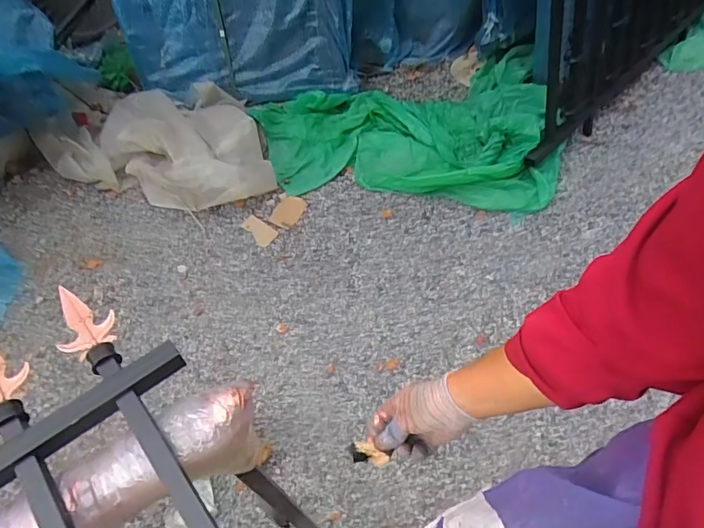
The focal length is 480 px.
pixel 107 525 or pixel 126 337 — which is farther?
pixel 126 337

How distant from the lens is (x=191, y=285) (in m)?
1.44

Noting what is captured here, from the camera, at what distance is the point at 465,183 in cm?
161.7

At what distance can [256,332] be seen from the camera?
54.24 inches

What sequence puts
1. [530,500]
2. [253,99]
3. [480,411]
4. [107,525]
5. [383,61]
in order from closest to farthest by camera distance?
[530,500]
[480,411]
[107,525]
[253,99]
[383,61]

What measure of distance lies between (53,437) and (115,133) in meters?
1.21

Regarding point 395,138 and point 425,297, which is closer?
point 425,297

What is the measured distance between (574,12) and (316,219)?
119.8 centimetres

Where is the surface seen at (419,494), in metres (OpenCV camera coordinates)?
(0.161, 0.552, 1.146)

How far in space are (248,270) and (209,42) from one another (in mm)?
810

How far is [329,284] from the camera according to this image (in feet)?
4.78

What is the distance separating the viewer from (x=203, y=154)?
1.53 meters

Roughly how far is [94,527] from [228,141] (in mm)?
1227

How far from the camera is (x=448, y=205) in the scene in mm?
1635

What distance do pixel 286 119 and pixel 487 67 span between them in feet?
3.09

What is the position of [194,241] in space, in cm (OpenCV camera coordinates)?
(-50.0, -7.3, 151.6)

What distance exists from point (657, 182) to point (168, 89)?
179.5 centimetres

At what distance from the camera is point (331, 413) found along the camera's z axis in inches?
49.98

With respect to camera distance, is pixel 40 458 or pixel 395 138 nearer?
pixel 40 458

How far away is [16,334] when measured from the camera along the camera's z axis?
4.446 ft

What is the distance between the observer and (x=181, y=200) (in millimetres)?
1548

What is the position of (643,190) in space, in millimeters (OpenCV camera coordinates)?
(1047, -266, 1719)

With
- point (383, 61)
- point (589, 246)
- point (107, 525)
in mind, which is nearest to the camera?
point (107, 525)
